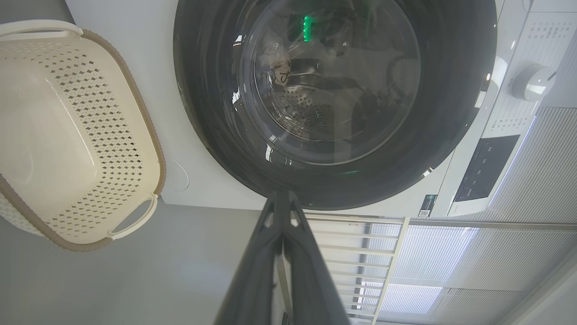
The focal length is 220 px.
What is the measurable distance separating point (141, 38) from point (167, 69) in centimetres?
6.0

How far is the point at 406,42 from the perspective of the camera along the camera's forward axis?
1.022 feet

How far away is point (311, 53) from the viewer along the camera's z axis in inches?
14.80

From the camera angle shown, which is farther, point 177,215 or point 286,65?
point 177,215

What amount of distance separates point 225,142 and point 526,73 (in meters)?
0.493

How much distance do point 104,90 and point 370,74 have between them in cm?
44.7

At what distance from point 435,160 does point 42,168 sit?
2.161ft

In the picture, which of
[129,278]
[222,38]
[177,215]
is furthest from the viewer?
[177,215]

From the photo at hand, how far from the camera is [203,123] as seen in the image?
386 mm

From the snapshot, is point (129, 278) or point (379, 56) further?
point (129, 278)

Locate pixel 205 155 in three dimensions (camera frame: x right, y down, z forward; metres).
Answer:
(-0.176, -0.005, 0.470)

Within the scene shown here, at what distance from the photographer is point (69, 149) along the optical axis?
397mm

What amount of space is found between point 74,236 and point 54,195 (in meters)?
0.103

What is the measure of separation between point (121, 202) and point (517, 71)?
69.2 cm

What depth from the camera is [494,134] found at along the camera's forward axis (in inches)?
14.81

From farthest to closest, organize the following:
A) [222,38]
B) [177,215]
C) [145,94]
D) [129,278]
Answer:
[177,215]
[129,278]
[145,94]
[222,38]

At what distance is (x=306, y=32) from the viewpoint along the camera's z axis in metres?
0.356

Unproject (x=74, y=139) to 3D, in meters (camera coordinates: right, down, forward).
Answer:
(-0.403, -0.035, 0.402)

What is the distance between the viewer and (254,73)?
39.1cm

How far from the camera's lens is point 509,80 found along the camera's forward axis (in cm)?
31.8

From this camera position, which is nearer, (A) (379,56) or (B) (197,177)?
(A) (379,56)

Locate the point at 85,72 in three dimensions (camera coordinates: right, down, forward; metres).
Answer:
(-0.323, -0.137, 0.339)

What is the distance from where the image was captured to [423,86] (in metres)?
0.332
